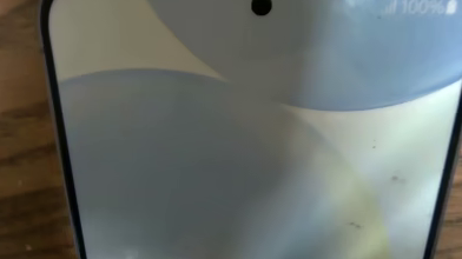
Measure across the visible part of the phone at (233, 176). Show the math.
Actual span ≈ 7.4 cm
Endpoints: (65, 176), (451, 176)
Span in pixels = 451 - 65 = 386 px
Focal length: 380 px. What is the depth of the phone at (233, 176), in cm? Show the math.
Depth = focal length * actual span / span in pixels = 380 * 7.4 / 386 = 7.3 cm
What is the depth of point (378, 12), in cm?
6.1
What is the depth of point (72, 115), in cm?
6.8
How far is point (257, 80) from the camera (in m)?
0.07
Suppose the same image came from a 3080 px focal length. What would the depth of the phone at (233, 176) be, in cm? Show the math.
Depth = focal length * actual span / span in pixels = 3080 * 7.4 / 386 = 59.0 cm
